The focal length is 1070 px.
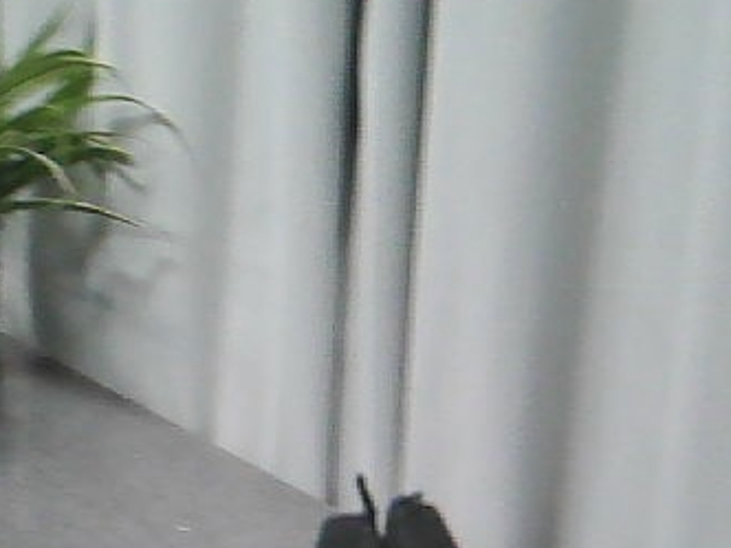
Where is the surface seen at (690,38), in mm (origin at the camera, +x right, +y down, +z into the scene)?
(162, -117, 538)

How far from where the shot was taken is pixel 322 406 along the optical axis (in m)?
0.758

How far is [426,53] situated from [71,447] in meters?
0.427

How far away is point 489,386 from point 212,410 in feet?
1.052

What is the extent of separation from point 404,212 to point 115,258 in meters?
0.370

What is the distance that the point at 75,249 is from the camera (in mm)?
1010

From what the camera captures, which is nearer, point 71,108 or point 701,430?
point 701,430

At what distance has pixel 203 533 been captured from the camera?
70.6 centimetres

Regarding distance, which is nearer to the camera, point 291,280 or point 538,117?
point 538,117

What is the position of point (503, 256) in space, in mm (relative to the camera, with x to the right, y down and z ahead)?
(79, -10, 617)

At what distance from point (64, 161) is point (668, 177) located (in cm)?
56.2

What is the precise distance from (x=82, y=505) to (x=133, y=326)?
231mm

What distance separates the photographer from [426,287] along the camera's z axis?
661mm

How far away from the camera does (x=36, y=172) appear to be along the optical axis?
0.945m

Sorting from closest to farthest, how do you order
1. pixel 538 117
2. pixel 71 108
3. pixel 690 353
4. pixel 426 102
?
pixel 690 353 → pixel 538 117 → pixel 426 102 → pixel 71 108

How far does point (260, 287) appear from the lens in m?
0.805

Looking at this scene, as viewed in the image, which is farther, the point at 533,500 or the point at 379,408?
the point at 379,408

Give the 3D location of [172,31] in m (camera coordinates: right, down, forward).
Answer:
(-0.149, -0.187, 0.843)

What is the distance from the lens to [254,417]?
82.9 centimetres

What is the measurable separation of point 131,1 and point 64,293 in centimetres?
29.9

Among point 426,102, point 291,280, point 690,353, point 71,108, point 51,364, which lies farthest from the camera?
point 51,364

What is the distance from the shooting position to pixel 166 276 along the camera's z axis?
35.41 inches

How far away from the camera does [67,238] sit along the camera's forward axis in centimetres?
101.9
